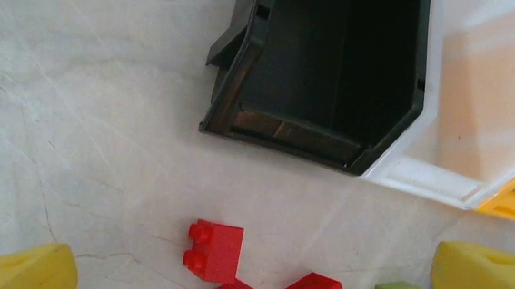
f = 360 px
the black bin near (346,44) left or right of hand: Right
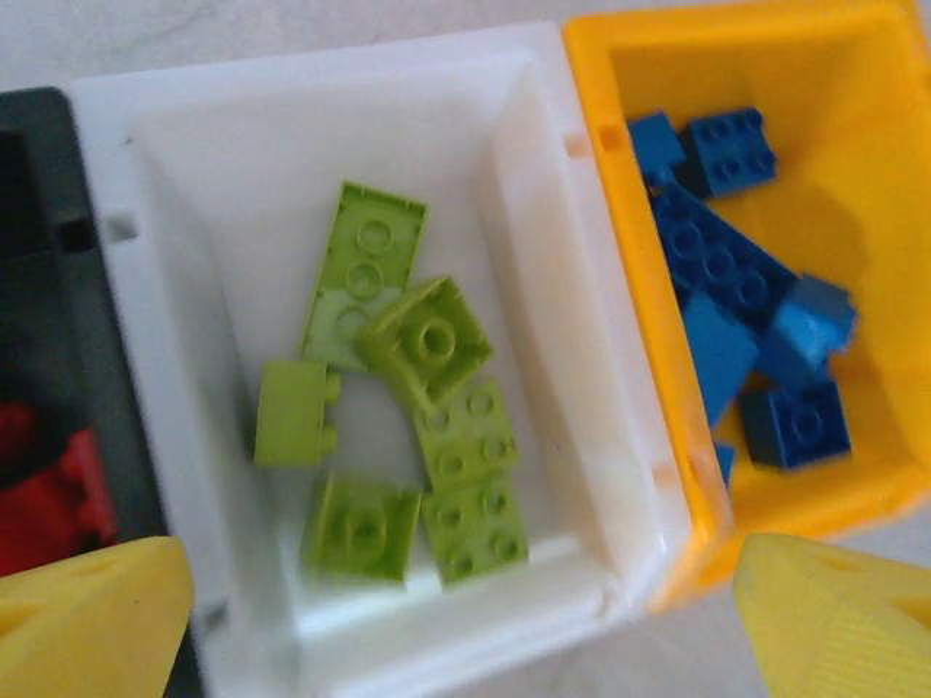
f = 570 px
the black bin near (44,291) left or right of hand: Left
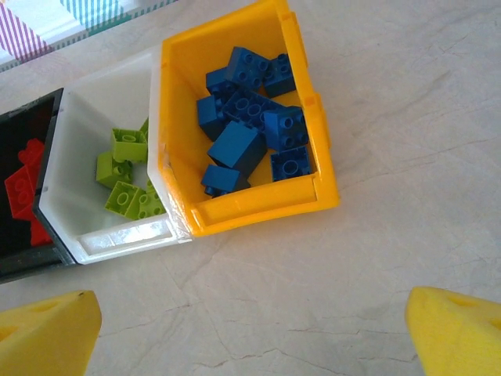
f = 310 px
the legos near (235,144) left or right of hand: Left
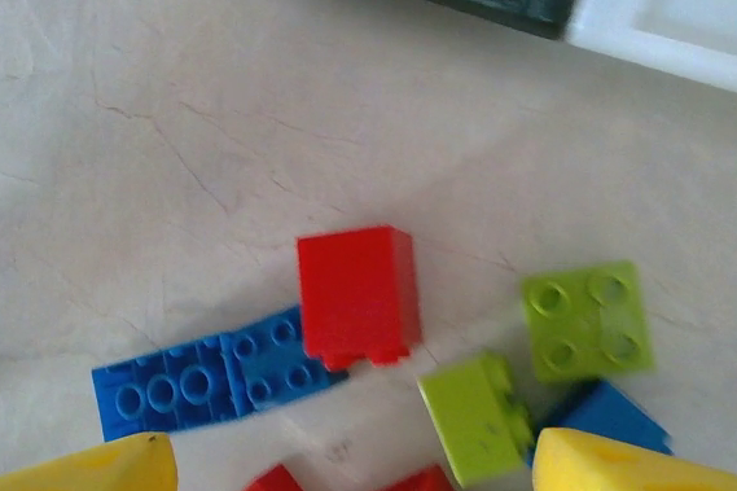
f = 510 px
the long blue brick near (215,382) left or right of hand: Left
